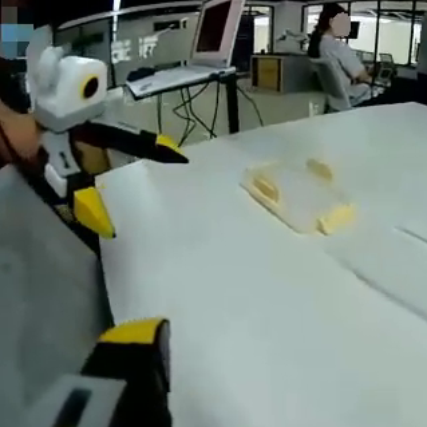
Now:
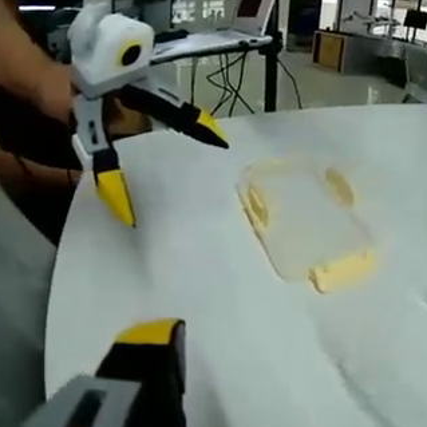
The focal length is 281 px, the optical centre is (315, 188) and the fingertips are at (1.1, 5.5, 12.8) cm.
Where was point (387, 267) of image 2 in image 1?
[366, 214]
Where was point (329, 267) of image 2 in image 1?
[328, 217]
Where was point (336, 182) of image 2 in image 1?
[316, 168]
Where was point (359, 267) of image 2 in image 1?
[347, 215]
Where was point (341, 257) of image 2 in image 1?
[334, 210]
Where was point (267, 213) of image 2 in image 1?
[277, 192]
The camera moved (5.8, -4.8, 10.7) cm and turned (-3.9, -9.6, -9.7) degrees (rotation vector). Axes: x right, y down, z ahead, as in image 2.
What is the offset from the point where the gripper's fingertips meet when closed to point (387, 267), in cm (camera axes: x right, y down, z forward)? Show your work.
Same point in image 1: (366, 214)
Lens distortion: small
With the camera's turn undone = (366, 214) rotated by (3.9, 9.6, 9.7) degrees = (412, 208)
Parallax in y = 208 - 267 = -59 px
Pixels from centre = 208 - 188 = 20 px
Depth = (focal length * move down - pixels from centre * move ahead) / parallax = (281 * (-4.8) - 20 * 10.7) / (-59) = (-1348.8 - 214) / (-59) = -1562.8 / (-59) = 26.5 cm
Right of the camera ≈ 7.2 cm
Down from the camera ≈ 7.7 cm
From the fingertips = (right, down, depth) - fingertips = (7.2, 7.7, 26.5) - (1.1, 5.5, 12.8) = (6.1, 2.2, 13.7) cm
Between the fingers? no
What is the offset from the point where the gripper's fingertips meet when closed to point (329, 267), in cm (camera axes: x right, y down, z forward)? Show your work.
Same point in image 1: (328, 217)
Lens distortion: small
With the camera's turn undone = (328, 217) rotated by (3.9, 9.6, 9.7) degrees = (372, 204)
Parallax in y = 204 - 267 = -63 px
Pixels from centre = 204 - 188 = 16 px
Depth = (focal length * move down - pixels from centre * move ahead) / parallax = (281 * (-4.8) - 16 * 10.7) / (-63) = (-1348.8 - 171.2) / (-63) = -1520 / (-63) = 24.1 cm
Right of the camera ≈ 1.3 cm
Down from the camera ≈ 6.9 cm
From the fingertips = (right, down, depth) - fingertips = (1.3, 6.9, 24.1) - (1.1, 5.5, 12.8) = (0.2, 1.4, 11.3) cm
Between the fingers? no
